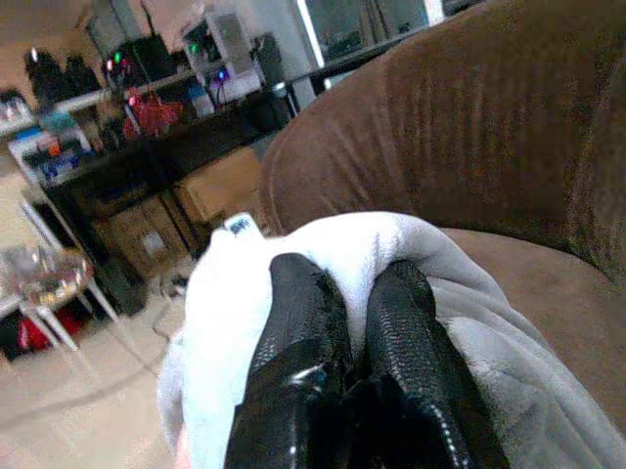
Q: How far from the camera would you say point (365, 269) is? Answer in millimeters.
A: around 81 mm
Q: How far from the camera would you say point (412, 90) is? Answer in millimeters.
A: around 738 mm
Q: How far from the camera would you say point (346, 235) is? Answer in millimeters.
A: around 90 mm
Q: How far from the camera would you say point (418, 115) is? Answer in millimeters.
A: around 730 mm
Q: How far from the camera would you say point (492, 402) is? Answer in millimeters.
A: around 71 mm
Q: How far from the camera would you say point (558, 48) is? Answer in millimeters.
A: around 520 mm
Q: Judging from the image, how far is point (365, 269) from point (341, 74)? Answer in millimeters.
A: around 1150 mm
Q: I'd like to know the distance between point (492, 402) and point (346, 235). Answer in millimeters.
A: around 43 mm
